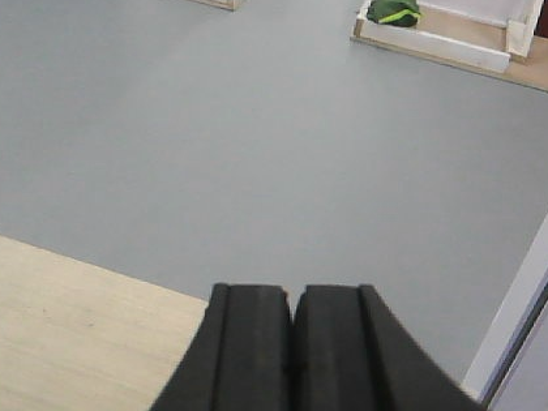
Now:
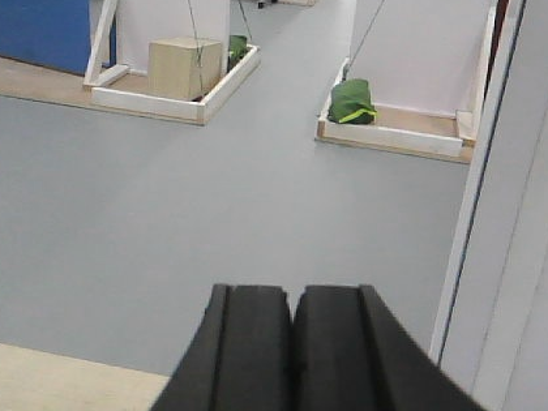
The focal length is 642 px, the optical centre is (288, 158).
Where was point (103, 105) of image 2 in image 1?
out of view
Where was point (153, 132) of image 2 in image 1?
[178, 13]
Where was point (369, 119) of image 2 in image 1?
[412, 22]
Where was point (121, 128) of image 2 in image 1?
[146, 5]
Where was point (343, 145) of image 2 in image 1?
[381, 48]
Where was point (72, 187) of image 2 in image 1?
[89, 68]
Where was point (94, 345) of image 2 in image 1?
[100, 247]
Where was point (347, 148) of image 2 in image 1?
[385, 52]
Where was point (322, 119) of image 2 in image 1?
[361, 17]
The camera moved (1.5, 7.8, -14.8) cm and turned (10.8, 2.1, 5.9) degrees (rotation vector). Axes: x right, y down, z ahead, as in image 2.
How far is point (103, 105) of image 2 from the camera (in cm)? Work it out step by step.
Same point in image 1: out of view, so can't triangulate
Depth by eye ≈ 305.0 cm
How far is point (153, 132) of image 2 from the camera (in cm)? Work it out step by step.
Same point in image 1: (178, 13)
Lens distortion: small
Without the rotation = (178, 13) rotated by (-10.8, -2.1, -5.9) degrees = (148, 149)
Shift in y = 149 - 132 = 17 px
Pixels from centre = 149 - 158 = -9 px
Depth = (focal length * move down - pixels from centre * move ahead) / shift = (642 * 7.8 - (-9) * (-14.8)) / 17 = (5007.6 - 133.2) / 17 = 4874.4 / 17 = 286.7 cm
